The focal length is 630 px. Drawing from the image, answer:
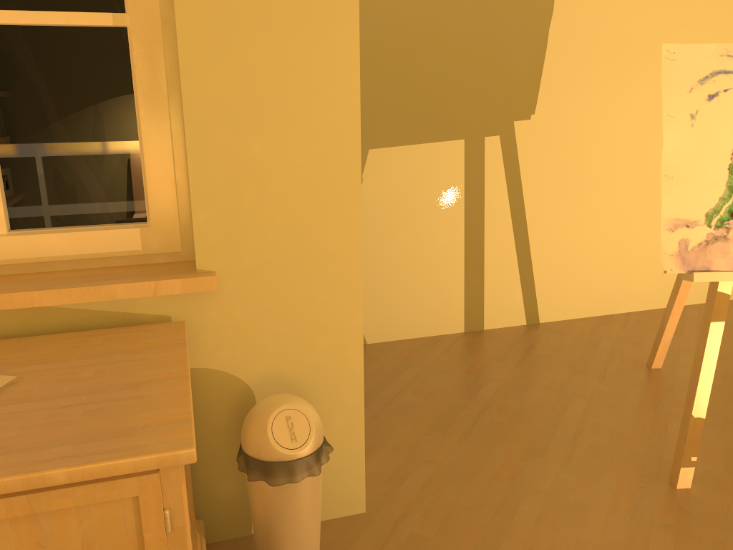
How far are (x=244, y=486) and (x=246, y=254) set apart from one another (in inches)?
27.9

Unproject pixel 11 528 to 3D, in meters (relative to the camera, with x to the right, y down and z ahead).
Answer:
(-0.57, 0.41, 1.03)

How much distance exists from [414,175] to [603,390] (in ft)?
4.56

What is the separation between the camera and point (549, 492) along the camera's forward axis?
2.14 meters

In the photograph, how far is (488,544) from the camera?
189 centimetres

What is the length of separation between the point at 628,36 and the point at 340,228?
2.52 meters

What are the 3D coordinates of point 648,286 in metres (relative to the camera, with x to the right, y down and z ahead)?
(1.73, 0.07, 3.91)

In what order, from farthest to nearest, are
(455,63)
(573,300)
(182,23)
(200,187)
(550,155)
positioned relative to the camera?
(573,300) → (550,155) → (455,63) → (200,187) → (182,23)

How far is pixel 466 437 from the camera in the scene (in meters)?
2.48

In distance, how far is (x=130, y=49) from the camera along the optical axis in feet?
5.38

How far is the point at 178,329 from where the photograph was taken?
1.61 metres

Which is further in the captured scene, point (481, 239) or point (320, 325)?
point (481, 239)

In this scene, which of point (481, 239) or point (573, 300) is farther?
point (573, 300)

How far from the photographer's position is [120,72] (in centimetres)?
166

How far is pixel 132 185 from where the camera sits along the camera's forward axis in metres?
1.74

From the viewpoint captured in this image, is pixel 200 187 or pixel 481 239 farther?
pixel 481 239

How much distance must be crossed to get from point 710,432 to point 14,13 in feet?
8.93

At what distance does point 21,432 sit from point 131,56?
99 centimetres

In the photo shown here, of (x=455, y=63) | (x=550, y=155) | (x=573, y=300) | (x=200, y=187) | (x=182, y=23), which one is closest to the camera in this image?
(x=182, y=23)

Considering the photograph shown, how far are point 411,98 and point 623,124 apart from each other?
1280 mm

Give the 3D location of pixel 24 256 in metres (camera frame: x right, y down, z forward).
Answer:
(-0.90, -0.05, 1.68)

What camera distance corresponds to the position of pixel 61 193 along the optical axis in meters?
1.69

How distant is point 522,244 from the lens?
358cm
